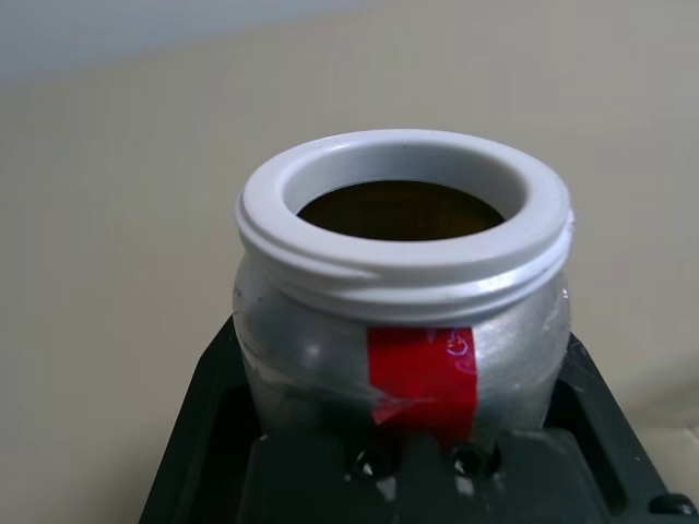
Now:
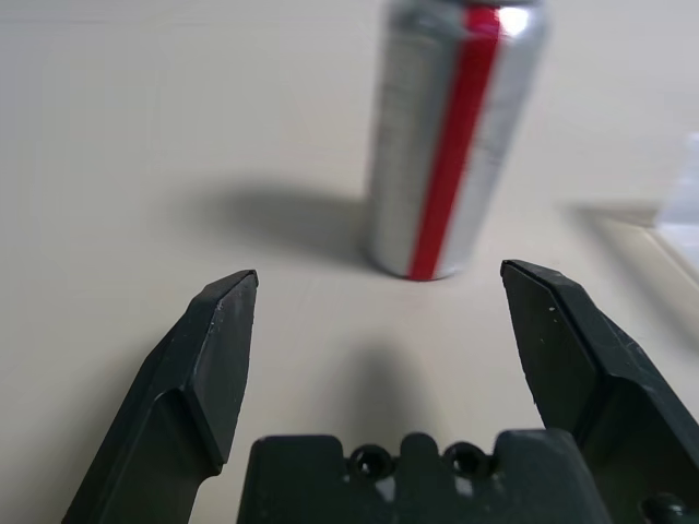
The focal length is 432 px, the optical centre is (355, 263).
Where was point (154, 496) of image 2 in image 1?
on the gripper
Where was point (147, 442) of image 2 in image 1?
on the gripper
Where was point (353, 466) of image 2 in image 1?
on the gripper
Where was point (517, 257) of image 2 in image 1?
out of view
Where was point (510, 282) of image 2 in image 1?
out of view
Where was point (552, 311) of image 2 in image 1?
on the gripper
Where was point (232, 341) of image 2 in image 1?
on the gripper
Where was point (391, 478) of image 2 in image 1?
on the gripper
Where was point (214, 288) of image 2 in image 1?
on the gripper
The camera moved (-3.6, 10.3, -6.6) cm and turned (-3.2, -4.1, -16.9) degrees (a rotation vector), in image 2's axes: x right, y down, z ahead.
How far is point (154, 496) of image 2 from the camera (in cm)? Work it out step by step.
Match in image 1: it moves with the camera, so can't triangulate
Depth by eye ~ 7.2 cm
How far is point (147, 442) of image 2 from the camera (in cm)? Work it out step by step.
Match in image 1: it moves with the camera, so can't triangulate
Depth by eye ~ 7.2 cm
